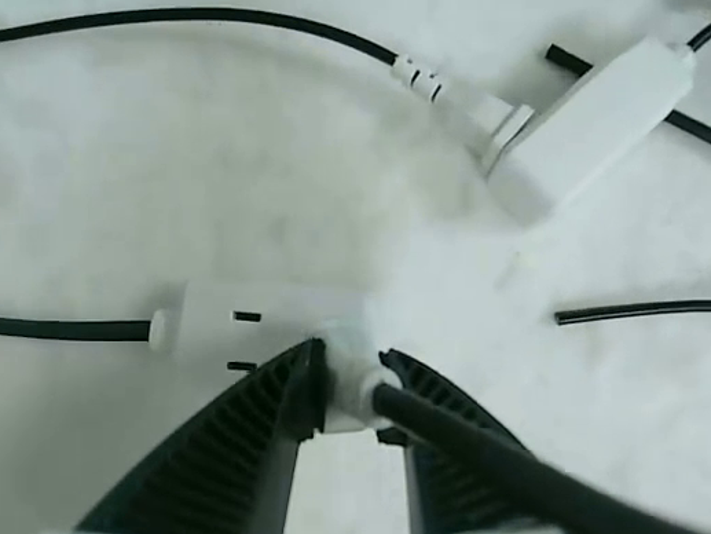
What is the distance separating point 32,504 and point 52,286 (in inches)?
2.28

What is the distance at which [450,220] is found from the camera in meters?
0.177

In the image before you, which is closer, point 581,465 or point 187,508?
point 187,508

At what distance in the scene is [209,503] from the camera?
87 millimetres

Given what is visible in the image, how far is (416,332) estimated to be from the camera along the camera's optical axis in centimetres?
17.3

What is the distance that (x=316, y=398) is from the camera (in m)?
0.124

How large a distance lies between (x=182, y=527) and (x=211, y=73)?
0.138 meters

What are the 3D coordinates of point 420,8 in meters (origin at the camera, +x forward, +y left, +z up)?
(0.186, -0.019, 0.077)

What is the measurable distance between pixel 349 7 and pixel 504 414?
12.6 cm

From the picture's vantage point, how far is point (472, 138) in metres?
0.177

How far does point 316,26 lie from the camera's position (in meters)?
0.184

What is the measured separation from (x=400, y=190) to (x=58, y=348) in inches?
4.11

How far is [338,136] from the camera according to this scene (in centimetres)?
18.1

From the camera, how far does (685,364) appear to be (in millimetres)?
171

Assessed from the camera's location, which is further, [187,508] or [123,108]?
[123,108]

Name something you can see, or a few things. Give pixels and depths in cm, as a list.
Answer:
- white plug [347, 390]: 12.2 cm

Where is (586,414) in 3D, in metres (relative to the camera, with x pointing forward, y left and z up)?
(0.170, -0.063, -0.040)
